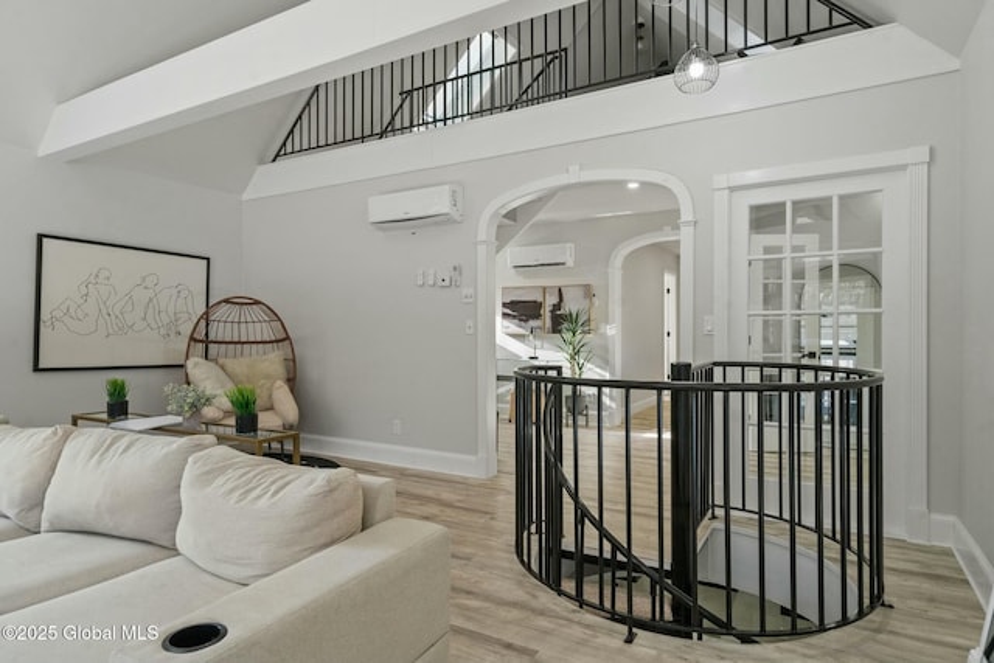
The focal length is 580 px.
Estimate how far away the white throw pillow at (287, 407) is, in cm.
470.7
